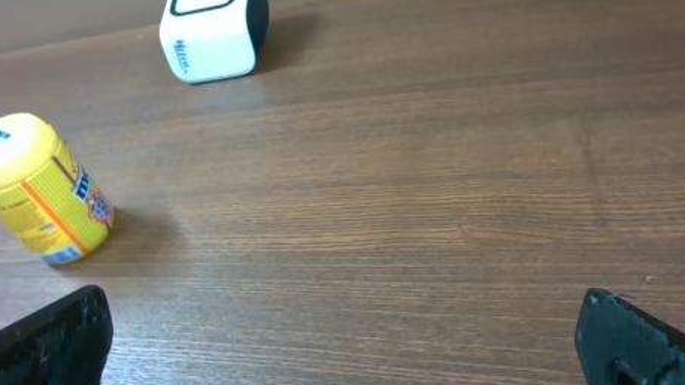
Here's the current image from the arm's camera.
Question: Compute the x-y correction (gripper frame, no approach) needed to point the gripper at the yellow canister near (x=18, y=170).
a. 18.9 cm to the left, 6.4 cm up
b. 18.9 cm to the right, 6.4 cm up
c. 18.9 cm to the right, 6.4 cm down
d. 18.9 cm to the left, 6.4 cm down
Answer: d.

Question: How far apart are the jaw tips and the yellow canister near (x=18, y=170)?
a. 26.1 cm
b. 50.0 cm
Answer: a.

